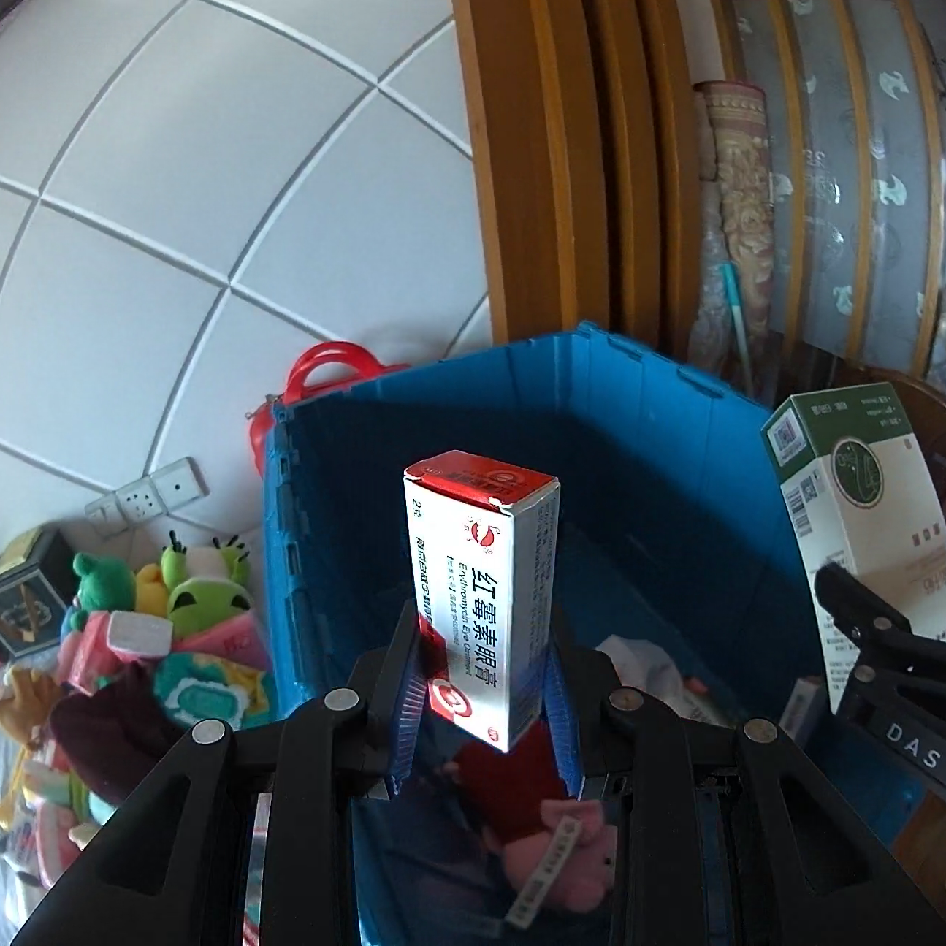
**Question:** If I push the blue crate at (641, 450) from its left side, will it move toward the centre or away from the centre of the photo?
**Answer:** Away from the centre.

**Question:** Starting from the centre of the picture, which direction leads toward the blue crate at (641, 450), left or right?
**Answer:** Right.

